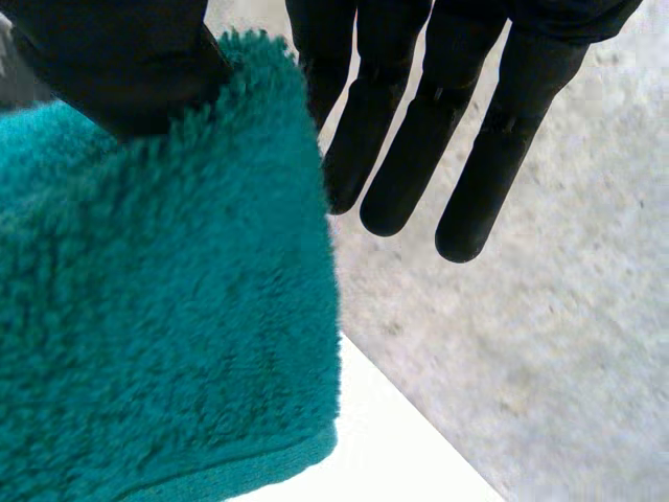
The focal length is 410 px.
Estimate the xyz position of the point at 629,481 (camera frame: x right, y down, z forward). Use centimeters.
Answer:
(39.5, 31.0, 54.0)

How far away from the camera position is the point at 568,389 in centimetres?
58.0

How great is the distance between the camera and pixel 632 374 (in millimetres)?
535

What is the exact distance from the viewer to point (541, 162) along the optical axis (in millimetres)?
533

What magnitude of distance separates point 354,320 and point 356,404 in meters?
0.18

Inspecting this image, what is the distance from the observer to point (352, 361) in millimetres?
682

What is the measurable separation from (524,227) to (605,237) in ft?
0.32

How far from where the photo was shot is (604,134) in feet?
1.59

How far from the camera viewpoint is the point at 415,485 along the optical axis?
52.3 centimetres

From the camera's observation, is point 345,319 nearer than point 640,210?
No

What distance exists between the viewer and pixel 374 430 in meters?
0.57

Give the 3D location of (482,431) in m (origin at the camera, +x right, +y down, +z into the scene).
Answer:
(0.238, 0.288, 0.642)

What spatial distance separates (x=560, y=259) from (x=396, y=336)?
28.5 cm

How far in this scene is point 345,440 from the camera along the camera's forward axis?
51.5 cm

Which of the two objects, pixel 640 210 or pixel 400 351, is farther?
pixel 400 351

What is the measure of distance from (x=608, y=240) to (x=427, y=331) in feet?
0.96

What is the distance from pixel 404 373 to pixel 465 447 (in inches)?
5.76

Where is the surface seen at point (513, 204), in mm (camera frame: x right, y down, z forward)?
(252, -59, 566)

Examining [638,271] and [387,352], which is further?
[387,352]

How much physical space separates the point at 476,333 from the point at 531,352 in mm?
82

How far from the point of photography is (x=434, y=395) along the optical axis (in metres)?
0.68
